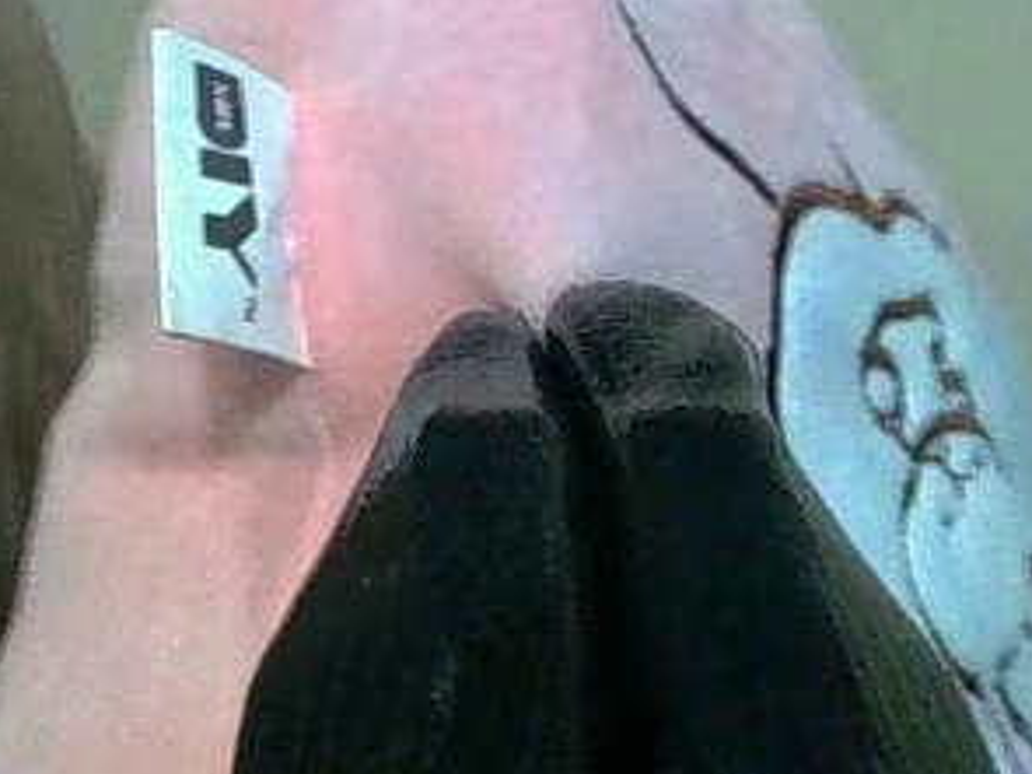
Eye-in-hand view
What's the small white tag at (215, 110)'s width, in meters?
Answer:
0.012
